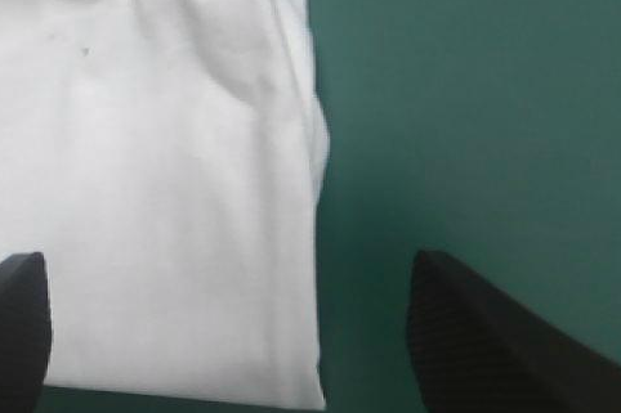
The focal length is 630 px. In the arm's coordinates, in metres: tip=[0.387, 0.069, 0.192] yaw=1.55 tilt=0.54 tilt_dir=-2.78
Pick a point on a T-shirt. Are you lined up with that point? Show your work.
T-shirt: pixel (66, 108)
Where the gripper would land: (286, 260)
Gap right in the image ≈ -0.086 m
Gap up in the image ≈ 0.055 m
Image right, in the arm's axes = (cos(yaw), sin(yaw)) = (cos(1.55), sin(1.55)) = (0.021, 1.000)
Image up, in the arm's axes = (-sin(yaw), cos(yaw)) = (-1.000, 0.021)
Move = gap right · image right + gap up · image up = -0.086 · (0.021, 1.000) + 0.055 · (-1.000, 0.021) = (-0.057, -0.085) m
Target = tip + move = (0.387, 0.069) + (-0.057, -0.085) = (0.330, -0.016) m
Distance to move = √((-0.057)² + (-0.085)²) = 0.102 m
Lined up (within 0.02 m)? 0.102 ≥ 0.02, so no
